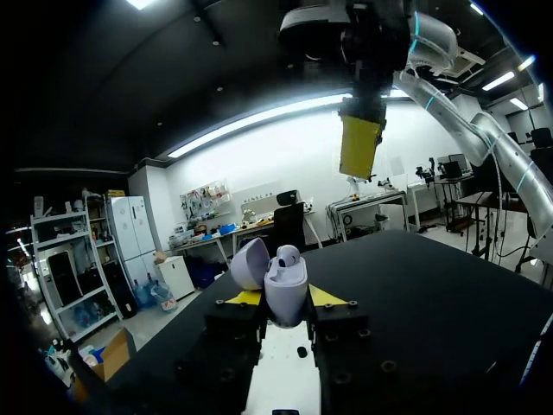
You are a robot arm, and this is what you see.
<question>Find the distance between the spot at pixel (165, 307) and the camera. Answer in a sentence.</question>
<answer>The spot at pixel (165, 307) sits 1.76 m from the camera.</answer>
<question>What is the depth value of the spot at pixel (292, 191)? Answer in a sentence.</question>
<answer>The camera sees the spot at pixel (292, 191) at a depth of 2.13 m.</answer>
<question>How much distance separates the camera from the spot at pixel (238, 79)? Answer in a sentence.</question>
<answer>From the lens, the spot at pixel (238, 79) is about 2.36 m away.</answer>
